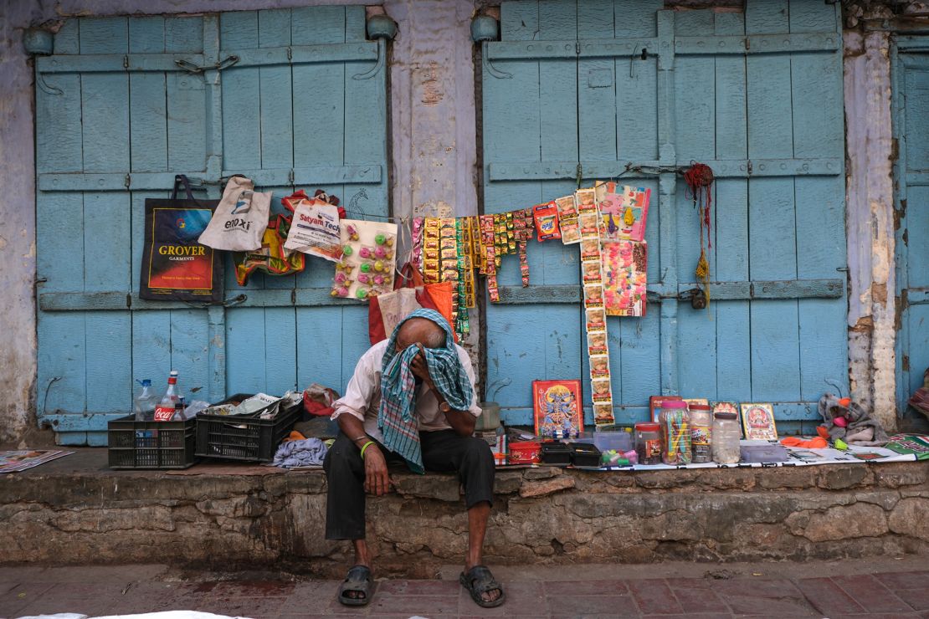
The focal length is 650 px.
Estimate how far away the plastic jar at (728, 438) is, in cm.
377.1
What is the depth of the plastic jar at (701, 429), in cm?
380.1
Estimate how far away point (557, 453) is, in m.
3.680
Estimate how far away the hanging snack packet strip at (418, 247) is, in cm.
422.7
